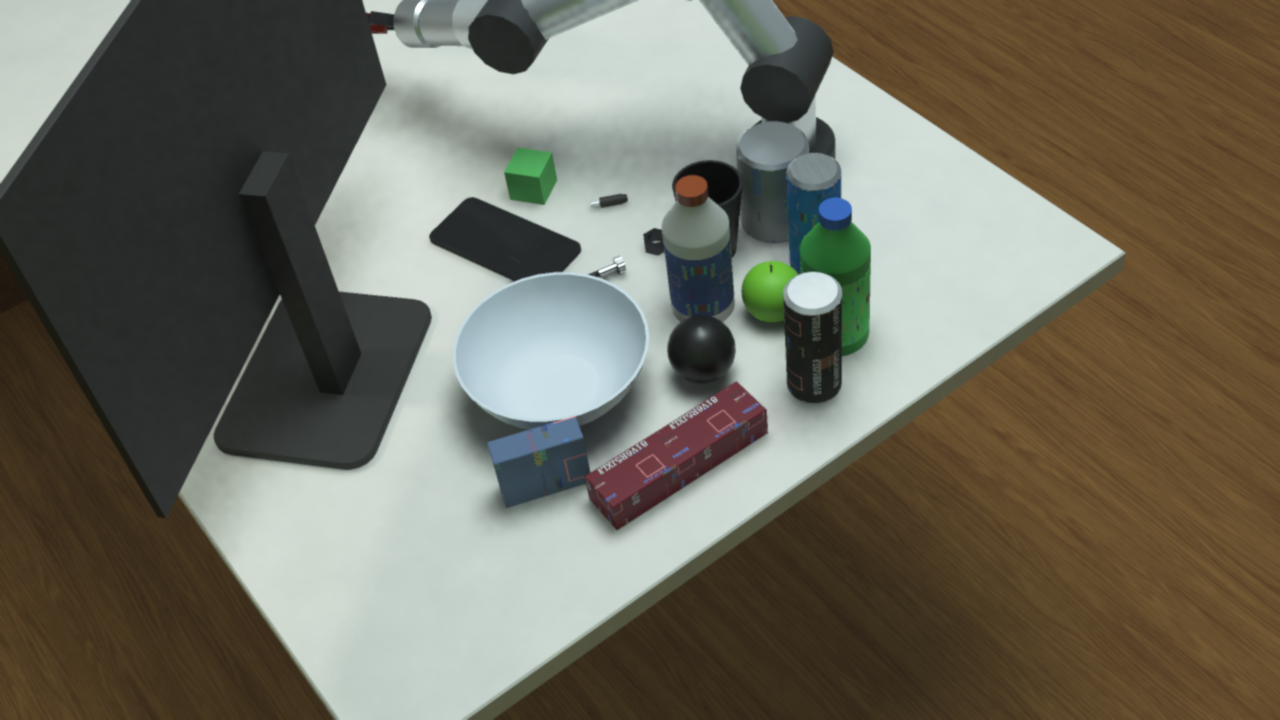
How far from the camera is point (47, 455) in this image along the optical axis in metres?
2.462

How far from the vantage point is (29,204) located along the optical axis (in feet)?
3.362

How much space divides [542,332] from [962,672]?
2.870ft

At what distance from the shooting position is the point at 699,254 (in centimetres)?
144.6

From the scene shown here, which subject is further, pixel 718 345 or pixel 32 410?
pixel 32 410

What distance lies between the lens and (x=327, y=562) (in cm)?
138.3

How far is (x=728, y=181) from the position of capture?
61.16 inches

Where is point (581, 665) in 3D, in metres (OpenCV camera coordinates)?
(-0.082, 0.427, 2.111)

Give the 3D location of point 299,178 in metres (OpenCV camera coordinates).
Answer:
(-0.319, -0.170, 1.416)

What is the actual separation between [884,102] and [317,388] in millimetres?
715

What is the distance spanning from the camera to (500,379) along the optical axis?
1490 mm

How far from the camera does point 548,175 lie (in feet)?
5.454

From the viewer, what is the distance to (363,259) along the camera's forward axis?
163.9 cm

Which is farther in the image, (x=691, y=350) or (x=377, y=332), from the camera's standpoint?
(x=377, y=332)

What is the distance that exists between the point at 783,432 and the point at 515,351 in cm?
28.4

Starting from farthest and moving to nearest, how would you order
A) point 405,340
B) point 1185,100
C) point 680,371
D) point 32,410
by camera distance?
point 1185,100 → point 32,410 → point 405,340 → point 680,371

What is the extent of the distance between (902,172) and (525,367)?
473mm
